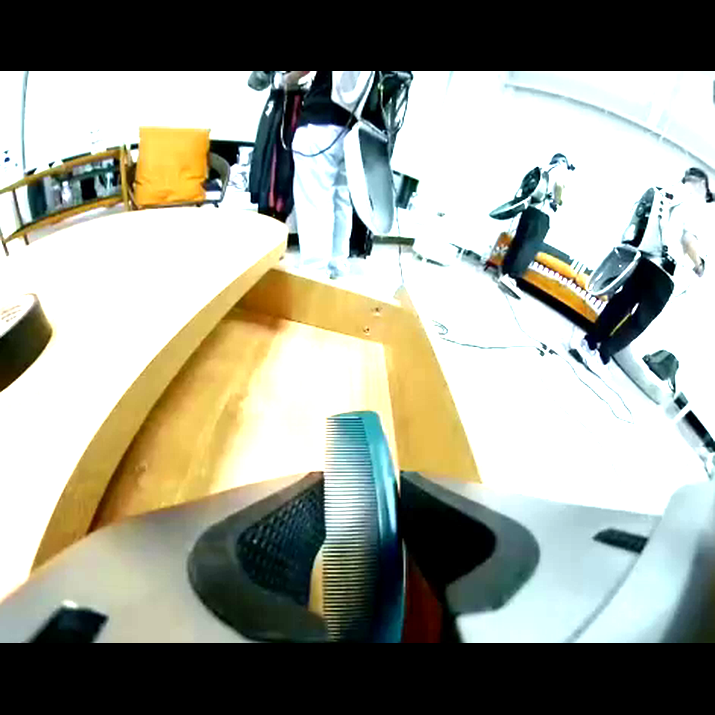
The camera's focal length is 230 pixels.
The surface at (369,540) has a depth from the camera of 7.8 cm.
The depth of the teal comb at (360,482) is 9.3 cm.
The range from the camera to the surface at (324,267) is 106.2 cm.
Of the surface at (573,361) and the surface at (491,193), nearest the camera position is the surface at (573,361).
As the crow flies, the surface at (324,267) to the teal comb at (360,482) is 109.7 cm.
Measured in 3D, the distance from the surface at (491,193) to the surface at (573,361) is 261.5 cm.
